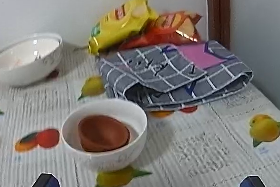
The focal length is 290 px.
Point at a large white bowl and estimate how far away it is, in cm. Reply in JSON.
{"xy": [25, 65], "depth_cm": 56.6}
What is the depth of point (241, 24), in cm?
75.5
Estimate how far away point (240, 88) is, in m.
0.51
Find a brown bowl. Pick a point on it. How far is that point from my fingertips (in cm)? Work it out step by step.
Where the fingertips would meet: at (152, 183), depth ≈ 12.9 cm
Brown bowl: at (103, 133), depth ≈ 40.7 cm
Forward = object depth - fingertip depth = 40.7 - 12.9 = 27.8 cm
Right of the fingertips ≈ -6.7 cm
Down from the fingertips ≈ 0.6 cm
Straight-line distance = sqrt(forward^2 + right^2 + down^2) = sqrt(27.8^2 + (-6.7)^2 + 0.6^2) = 28.6 cm
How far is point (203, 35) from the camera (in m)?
0.87
